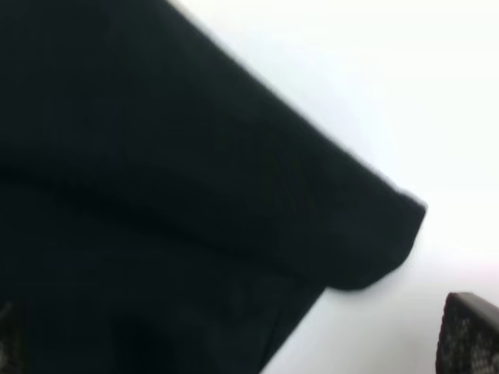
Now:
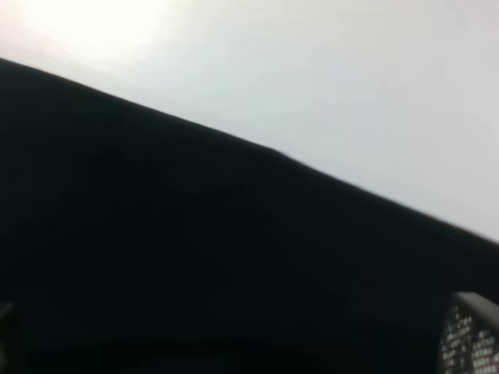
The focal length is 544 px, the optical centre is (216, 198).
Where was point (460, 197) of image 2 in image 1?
[330, 83]
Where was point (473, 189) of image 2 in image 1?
[344, 78]
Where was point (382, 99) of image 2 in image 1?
out of view
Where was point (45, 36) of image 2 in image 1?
out of view
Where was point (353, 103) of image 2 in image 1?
out of view
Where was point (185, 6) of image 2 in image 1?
out of view
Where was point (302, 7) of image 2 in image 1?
out of view
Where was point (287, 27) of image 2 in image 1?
out of view
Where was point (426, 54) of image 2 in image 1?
out of view
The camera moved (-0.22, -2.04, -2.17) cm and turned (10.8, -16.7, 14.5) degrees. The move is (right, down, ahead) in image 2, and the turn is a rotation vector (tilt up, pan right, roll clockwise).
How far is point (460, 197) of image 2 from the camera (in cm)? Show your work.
Match in image 1: (330, 83)
Lens distortion: small
Without the rotation = (330, 83) rotated by (-10.8, 16.7, -14.5) degrees = (481, 133)
Shift in y = 133 - 197 = -64 px
Pixels from centre = 133 - 198 = -65 px
Depth = (focal length * move down - pixels from centre * move ahead) / shift = (544 * (-2.04) - (-65) * (-2.17)) / (-64) = (-1109.76 - 141.05) / (-64) = -1250.81 / (-64) = 19.5 cm
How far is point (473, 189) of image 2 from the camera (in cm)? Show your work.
Match in image 1: (344, 78)
Lens distortion: small
Without the rotation = (344, 78) rotated by (-10.8, 16.7, -14.5) degrees = (495, 123)
Shift in y = 123 - 189 = -66 px
Pixels from centre = 123 - 198 = -75 px
Depth = (focal length * move down - pixels from centre * move ahead) / shift = (544 * (-2.04) - (-75) * (-2.17)) / (-66) = (-1109.76 - 162.75) / (-66) = -1272.51 / (-66) = 19.3 cm
